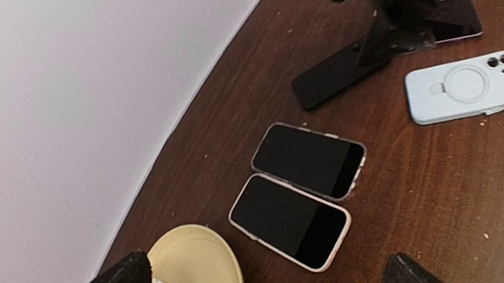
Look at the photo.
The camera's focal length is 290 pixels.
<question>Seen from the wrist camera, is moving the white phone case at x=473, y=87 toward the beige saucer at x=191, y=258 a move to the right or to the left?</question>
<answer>left</answer>
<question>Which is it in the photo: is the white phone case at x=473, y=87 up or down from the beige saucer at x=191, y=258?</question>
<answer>up</answer>
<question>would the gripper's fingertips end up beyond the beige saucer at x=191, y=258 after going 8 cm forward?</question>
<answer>no</answer>
